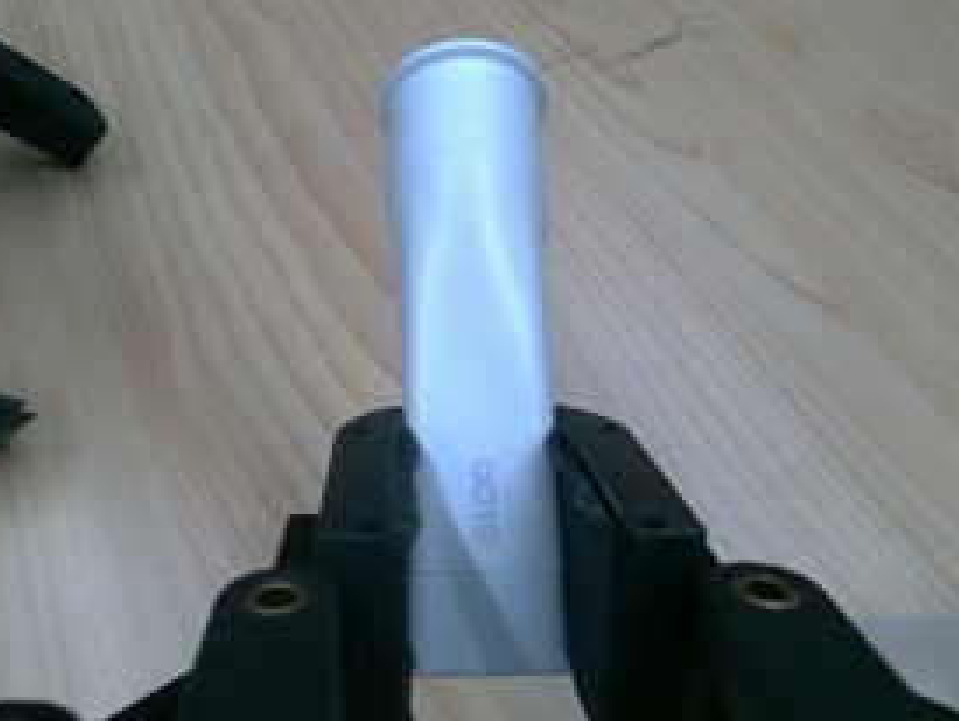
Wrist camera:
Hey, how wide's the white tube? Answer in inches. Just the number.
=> 0.8
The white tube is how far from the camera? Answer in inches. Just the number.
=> 4.7
